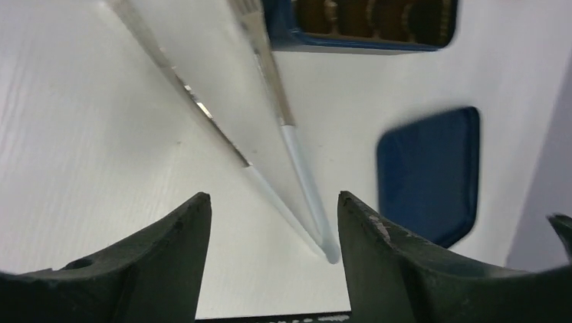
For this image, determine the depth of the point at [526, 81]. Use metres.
0.509 metres

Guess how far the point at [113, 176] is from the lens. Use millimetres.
223 millimetres

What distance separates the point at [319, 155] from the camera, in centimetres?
31.7 centimetres

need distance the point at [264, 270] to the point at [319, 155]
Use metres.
0.119 metres

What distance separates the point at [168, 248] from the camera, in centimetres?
8.9 centimetres

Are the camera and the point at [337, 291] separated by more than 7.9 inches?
yes

